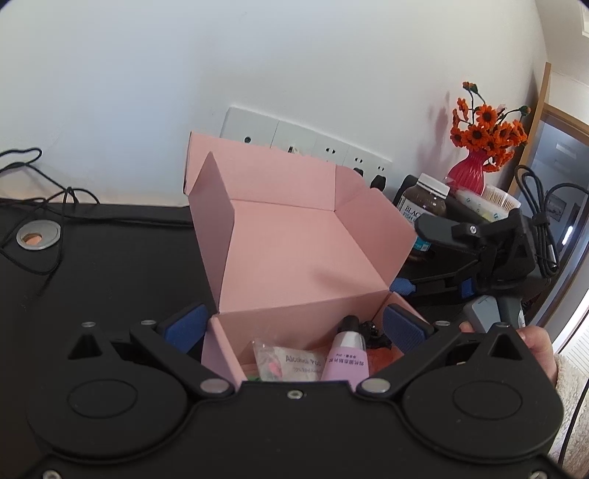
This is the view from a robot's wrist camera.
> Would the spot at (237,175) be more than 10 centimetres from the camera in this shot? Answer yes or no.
Yes.
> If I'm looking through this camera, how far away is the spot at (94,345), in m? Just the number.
0.071
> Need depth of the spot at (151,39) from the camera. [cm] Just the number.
24.0
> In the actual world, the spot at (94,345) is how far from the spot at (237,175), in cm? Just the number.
18.7
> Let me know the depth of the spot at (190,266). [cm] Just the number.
26.7
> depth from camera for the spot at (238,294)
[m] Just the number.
0.165
